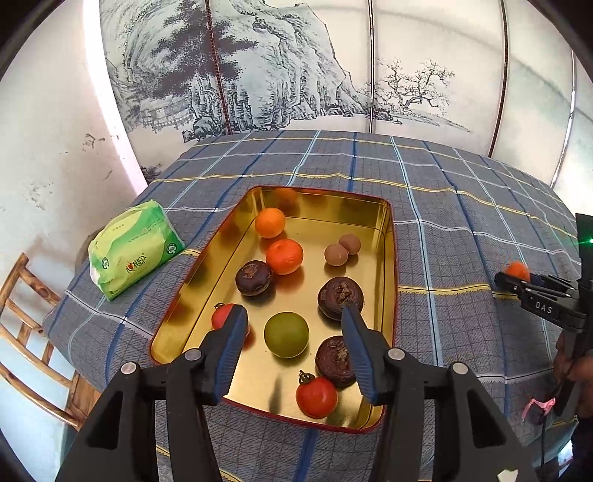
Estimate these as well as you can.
Prompt: Teleop here, how wide is the green fruit so I can set the jaws? Use m. Return JSON.
Response: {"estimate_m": 0.036}

Prompt: what's the real distance the green fruit at (286,334) to the gold-lined red toffee tin at (390,237)
Use m. Return JSON.
Response: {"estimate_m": 0.140}

Prompt: I'm trying to tell which is farther from the camera, the gold-lined red toffee tin or the green fruit. Return JSON.
Response: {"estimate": "gold-lined red toffee tin"}

